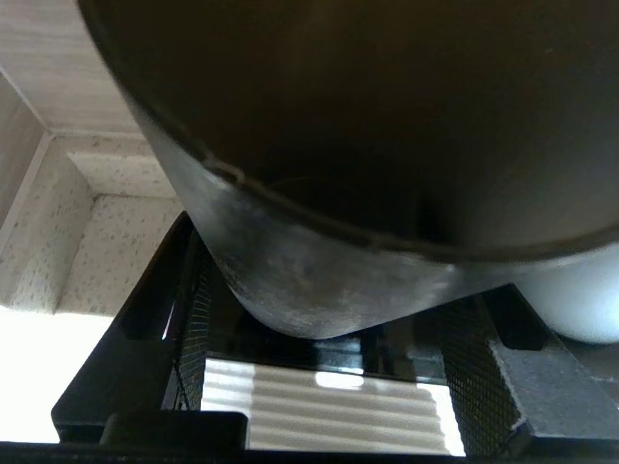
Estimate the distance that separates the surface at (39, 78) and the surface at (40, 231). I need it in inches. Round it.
Roughly 3 inches

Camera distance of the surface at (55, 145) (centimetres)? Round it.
Roughly 23 centimetres

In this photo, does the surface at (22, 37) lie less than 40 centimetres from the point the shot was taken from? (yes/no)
Yes

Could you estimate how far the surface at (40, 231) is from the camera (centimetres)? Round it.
Roughly 21 centimetres

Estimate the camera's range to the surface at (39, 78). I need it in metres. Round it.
Roughly 0.20 metres

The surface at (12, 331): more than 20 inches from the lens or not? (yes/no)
No

